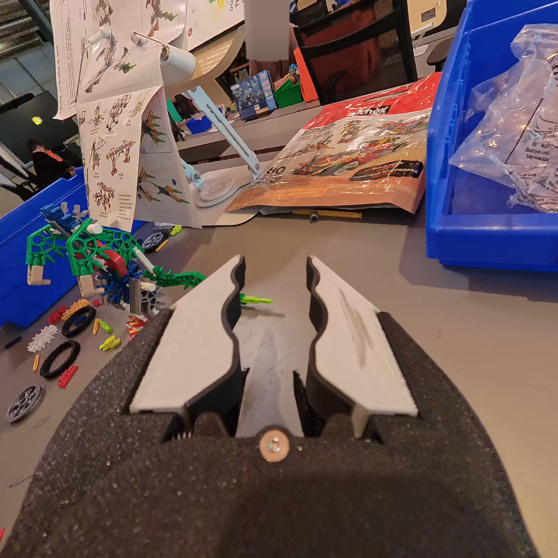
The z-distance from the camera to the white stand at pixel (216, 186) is 437 millimetres.
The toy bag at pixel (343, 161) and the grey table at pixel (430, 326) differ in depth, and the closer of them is the grey table.
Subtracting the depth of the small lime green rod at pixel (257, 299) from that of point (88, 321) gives 95 millimetres.
